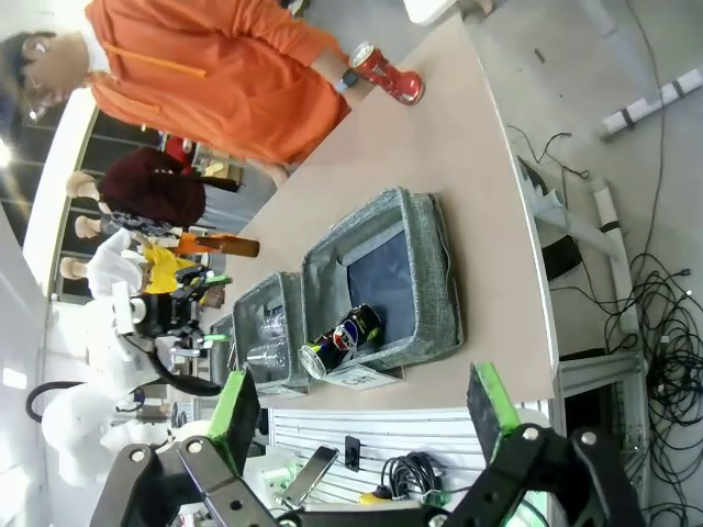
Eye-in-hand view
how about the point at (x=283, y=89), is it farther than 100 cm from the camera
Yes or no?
No.
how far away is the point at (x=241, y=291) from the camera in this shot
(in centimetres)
127 cm.
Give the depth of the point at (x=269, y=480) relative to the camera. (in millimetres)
1070 mm.
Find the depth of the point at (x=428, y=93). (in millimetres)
597 mm.
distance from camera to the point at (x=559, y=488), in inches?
4 in.
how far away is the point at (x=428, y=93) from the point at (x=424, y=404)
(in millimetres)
482 mm.
